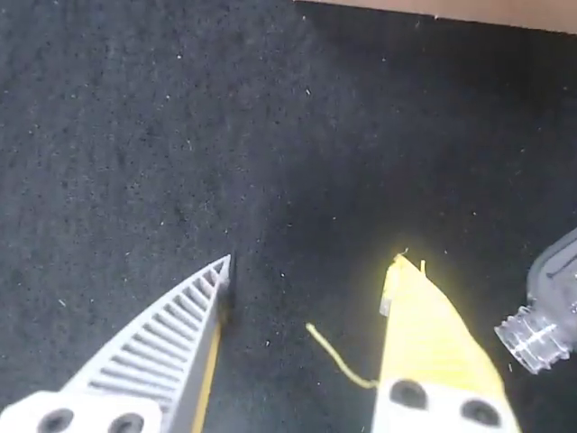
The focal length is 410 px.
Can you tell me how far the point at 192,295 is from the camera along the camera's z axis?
0.110 meters

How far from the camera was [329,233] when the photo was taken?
0.154 m

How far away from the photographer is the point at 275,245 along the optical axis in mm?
155

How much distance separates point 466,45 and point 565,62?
0.121 feet

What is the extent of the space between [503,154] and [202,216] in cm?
11.4

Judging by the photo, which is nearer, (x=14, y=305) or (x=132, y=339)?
(x=132, y=339)

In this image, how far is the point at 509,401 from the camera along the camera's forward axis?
0.159 meters

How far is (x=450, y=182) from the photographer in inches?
6.01

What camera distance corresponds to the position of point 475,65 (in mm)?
150

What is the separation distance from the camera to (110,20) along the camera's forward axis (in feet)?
0.496

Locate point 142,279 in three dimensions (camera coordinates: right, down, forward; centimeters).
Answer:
(-5.2, 2.6, 15.7)

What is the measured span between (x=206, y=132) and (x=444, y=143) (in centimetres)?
8.8

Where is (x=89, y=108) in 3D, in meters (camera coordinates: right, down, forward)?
(-0.070, -0.038, 0.152)

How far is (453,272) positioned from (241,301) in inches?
3.20

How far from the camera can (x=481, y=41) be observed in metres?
0.148

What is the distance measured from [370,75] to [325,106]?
0.79 inches

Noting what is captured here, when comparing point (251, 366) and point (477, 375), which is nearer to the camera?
point (477, 375)

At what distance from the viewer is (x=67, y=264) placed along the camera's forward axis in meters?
0.157

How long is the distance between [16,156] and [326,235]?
120 millimetres

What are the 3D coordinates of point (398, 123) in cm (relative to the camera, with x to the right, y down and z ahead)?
(4.4, -3.3, 15.2)

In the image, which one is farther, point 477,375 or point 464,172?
point 464,172
